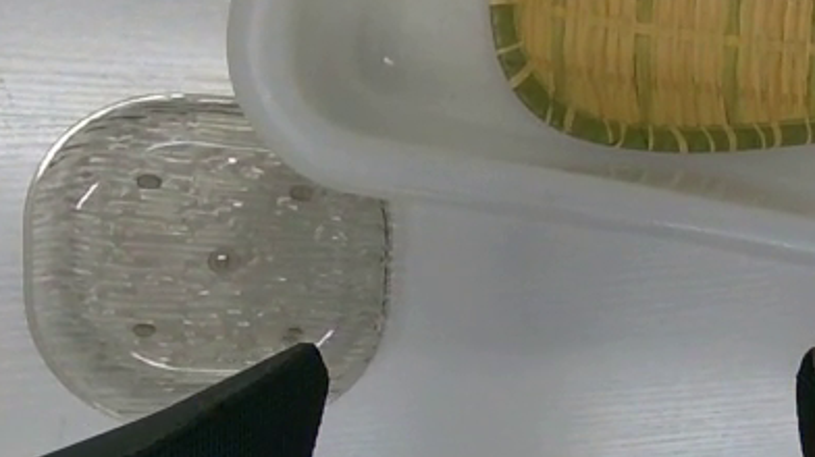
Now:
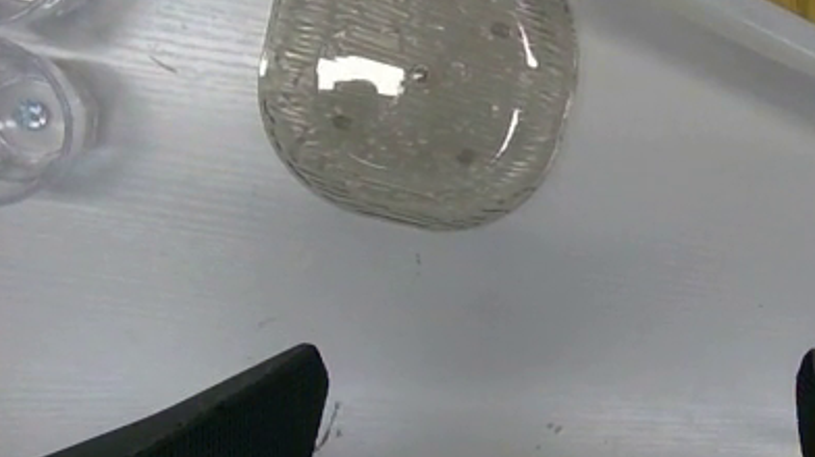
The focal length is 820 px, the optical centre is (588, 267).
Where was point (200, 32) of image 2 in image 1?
out of view
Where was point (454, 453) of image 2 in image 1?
out of view
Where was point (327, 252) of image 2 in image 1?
out of view
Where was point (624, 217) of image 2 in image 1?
[488, 358]
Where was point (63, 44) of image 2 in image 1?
out of view
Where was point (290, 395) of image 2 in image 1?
on the gripper
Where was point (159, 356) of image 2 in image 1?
out of view
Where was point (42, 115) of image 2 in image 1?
out of view
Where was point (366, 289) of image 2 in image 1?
out of view
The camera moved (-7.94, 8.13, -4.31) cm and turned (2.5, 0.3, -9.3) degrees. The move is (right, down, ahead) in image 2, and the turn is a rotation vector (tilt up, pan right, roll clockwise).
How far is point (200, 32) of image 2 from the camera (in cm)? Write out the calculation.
Match in image 1: out of view, so can't triangulate
Depth by eye ≈ 37.0 cm
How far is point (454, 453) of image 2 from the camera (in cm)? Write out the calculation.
Match in image 1: out of view, so can't triangulate
Depth by eye ≈ 44.4 cm
